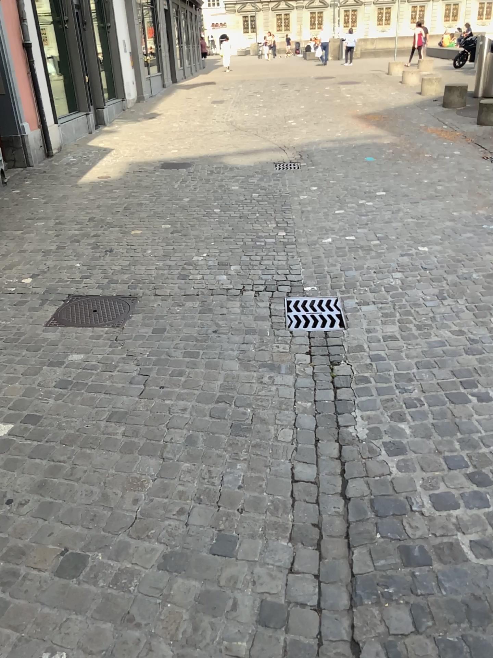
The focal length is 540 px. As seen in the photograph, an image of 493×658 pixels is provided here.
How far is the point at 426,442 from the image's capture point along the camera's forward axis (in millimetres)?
2332

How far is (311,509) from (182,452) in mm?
619

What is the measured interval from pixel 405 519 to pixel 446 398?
82 cm

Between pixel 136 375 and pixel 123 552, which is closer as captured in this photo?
pixel 123 552

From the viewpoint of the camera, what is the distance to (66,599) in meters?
1.73

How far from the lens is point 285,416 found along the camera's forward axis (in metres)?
2.58

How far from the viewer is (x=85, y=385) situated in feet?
9.33

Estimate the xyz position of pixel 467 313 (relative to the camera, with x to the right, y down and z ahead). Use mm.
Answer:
(1375, -51, 3373)

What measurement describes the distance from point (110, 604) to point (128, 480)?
1.81 feet

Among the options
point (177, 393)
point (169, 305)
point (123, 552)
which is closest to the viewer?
point (123, 552)

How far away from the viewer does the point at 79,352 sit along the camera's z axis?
317 cm

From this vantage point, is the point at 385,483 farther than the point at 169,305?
No

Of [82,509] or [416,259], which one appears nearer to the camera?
[82,509]

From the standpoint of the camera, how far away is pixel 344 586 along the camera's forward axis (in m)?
1.74

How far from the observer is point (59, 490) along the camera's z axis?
2.15m

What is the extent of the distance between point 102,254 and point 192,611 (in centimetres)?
350

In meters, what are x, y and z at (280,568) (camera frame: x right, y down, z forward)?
(0.11, 0.82, 1.82)

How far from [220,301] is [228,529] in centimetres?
204

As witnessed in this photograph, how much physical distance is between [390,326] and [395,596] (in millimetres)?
1887

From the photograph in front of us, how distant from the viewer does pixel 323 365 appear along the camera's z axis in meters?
2.98

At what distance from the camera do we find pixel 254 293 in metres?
3.90

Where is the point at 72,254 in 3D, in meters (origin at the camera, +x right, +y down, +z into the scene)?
(-1.49, -0.58, 4.68)

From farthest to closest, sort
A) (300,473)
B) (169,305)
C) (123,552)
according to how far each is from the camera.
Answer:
(169,305), (300,473), (123,552)
